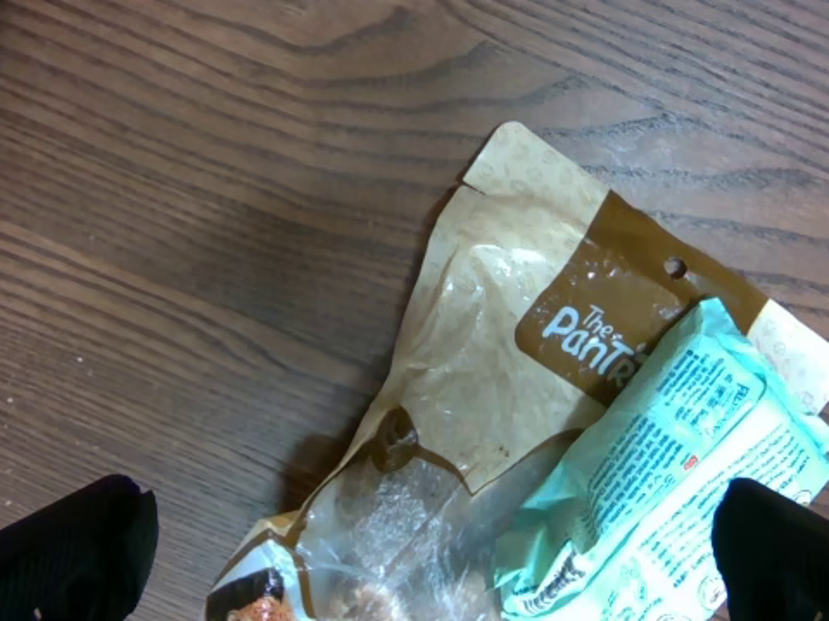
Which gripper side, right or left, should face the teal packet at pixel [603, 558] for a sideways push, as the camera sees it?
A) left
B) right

B)

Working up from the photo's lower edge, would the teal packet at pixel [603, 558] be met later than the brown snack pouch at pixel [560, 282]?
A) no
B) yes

A)

